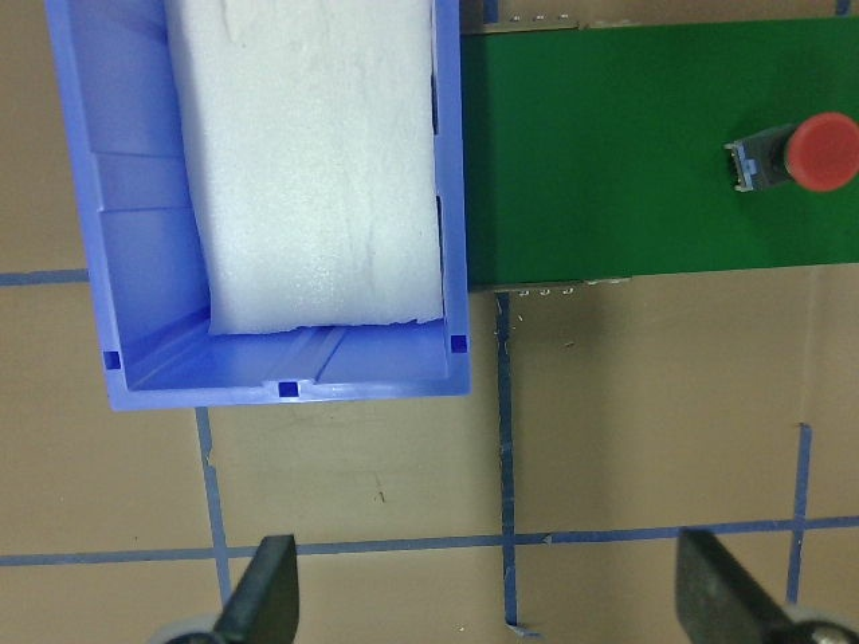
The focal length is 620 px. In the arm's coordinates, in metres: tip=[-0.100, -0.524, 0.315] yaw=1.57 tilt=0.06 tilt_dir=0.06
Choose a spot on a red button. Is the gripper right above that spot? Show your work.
Red button: pixel (819, 150)
Going straight down, the gripper lands at: (456, 371)
Offset right in the picture ≈ 0.195 m
Offset up in the picture ≈ 0.113 m
Picture right, in the arm's axes = (cos(yaw), sin(yaw)) = (cos(1.57), sin(1.57)) = (0.001, 1.000)
Picture up, in the arm's axes = (-sin(yaw), cos(yaw)) = (-1.000, 0.001)
Move = offset right × picture right + offset up × picture up = 0.195 × (0.001, 1.000) + 0.113 × (-1.000, 0.001) = (-0.113, 0.195) m
Target = tip + move = (-0.100, -0.524) + (-0.113, 0.195) = (-0.213, -0.329) m
Distance to move = √((-0.113)² + 0.195²) = 0.225 m
Lined up (within 0.02 m)? 0.225 ≥ 0.02, so no
